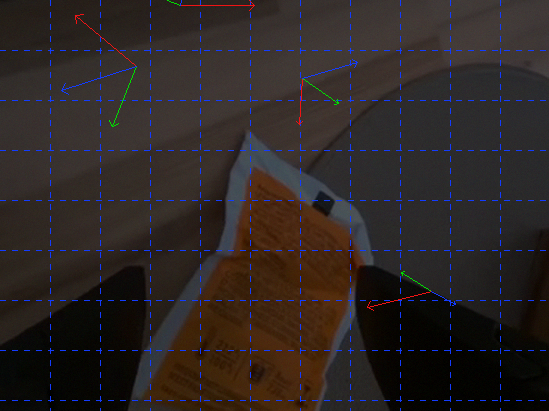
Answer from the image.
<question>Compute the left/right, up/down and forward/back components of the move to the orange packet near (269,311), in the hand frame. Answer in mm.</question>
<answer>right: 6 millimetres, down: 15 millimetres, forward: 15 millimetres</answer>
